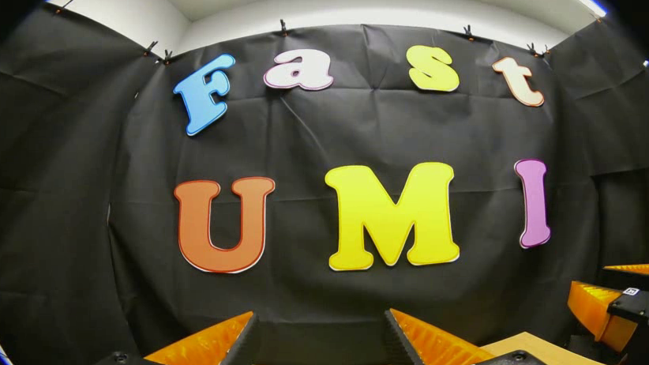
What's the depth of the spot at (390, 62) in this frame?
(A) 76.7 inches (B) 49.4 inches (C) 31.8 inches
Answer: C
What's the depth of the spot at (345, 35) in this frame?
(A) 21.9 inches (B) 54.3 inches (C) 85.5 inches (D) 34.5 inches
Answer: D
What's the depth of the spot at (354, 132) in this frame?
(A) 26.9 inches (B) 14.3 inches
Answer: A
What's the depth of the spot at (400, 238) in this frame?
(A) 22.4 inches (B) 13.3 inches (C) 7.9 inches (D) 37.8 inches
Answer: A
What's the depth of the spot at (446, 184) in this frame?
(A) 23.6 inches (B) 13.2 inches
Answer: A
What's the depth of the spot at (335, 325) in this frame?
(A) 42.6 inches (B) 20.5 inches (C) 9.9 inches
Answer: B
